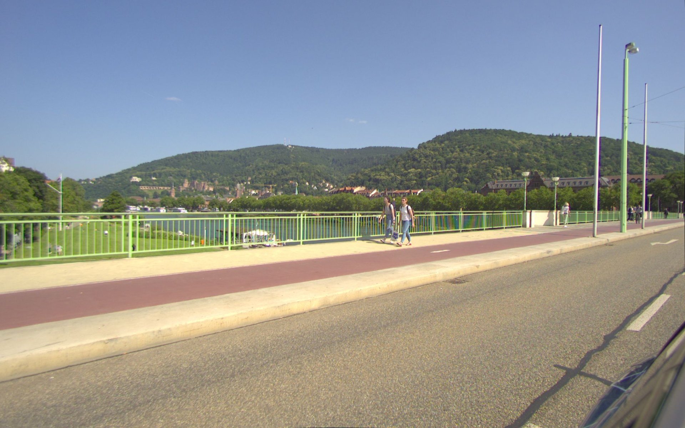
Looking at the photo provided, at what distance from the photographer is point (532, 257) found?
10578 millimetres

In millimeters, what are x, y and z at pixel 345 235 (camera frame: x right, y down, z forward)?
(259, 895, 12799)

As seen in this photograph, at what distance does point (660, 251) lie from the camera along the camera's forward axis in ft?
40.5

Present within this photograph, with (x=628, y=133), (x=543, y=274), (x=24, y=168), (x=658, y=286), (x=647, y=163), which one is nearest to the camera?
(x=658, y=286)

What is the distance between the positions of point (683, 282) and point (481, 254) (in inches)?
162

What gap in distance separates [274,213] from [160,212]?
3.24 meters

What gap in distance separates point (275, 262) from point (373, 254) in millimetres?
2853

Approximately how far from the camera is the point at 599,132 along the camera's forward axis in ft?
55.9

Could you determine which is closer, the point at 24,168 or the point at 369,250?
the point at 369,250

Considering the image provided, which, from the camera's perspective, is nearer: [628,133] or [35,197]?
[628,133]

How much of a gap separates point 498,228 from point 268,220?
15335mm

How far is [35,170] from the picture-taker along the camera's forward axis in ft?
255

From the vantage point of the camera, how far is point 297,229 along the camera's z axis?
1135 centimetres

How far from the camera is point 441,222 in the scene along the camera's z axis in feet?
54.7

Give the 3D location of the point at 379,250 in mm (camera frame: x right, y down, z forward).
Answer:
(1202, 1137, 10201)

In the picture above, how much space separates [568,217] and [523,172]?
5.39 m

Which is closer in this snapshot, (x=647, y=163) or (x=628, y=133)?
(x=628, y=133)

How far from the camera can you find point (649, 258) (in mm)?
10731

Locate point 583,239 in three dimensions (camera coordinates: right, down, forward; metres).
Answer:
(10.17, 1.20, 14.64)

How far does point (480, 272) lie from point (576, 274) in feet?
7.02

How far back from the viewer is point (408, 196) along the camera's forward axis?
467 inches

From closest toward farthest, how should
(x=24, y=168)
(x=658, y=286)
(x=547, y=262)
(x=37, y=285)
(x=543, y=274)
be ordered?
(x=37, y=285) → (x=658, y=286) → (x=543, y=274) → (x=547, y=262) → (x=24, y=168)

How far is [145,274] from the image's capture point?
6522mm
